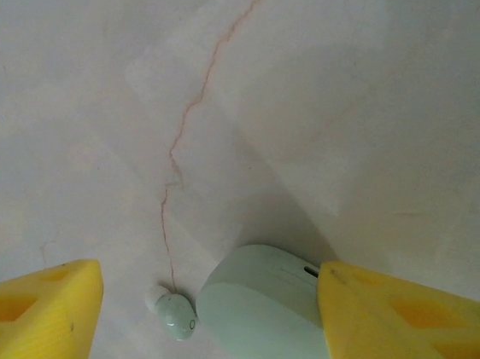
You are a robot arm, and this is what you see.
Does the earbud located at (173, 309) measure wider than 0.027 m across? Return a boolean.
False
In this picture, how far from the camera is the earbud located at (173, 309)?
0.149 m.
